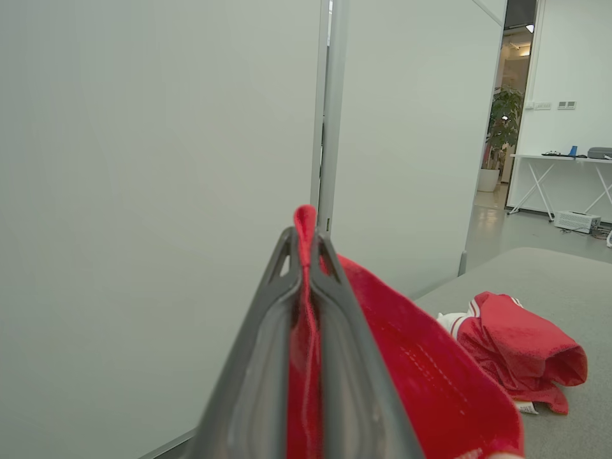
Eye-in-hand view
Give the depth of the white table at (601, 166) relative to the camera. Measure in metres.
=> Maybe 3.091 m.
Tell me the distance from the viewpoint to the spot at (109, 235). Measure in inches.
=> 18.4 in.
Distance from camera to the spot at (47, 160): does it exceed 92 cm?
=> No.
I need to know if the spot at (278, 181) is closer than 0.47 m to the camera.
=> No.
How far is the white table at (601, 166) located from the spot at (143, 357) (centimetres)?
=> I get 424.8 cm.
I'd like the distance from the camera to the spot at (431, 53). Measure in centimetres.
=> I'd say 95.9 cm.
